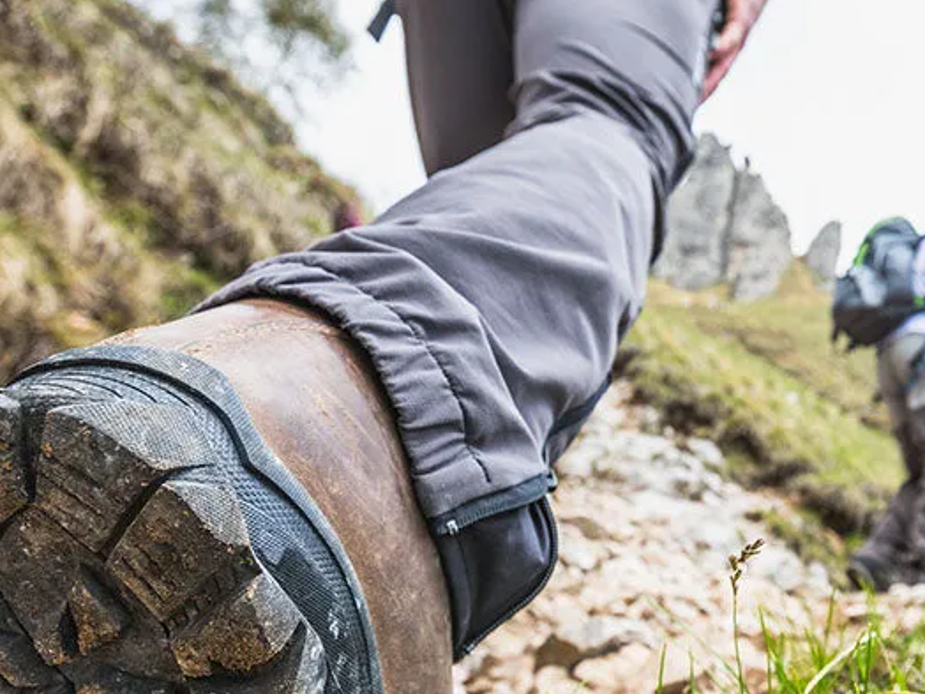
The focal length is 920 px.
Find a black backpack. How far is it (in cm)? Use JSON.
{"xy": [881, 286], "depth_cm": 409.6}
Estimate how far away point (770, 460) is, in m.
4.21
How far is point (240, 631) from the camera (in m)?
0.92
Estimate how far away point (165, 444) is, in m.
0.92
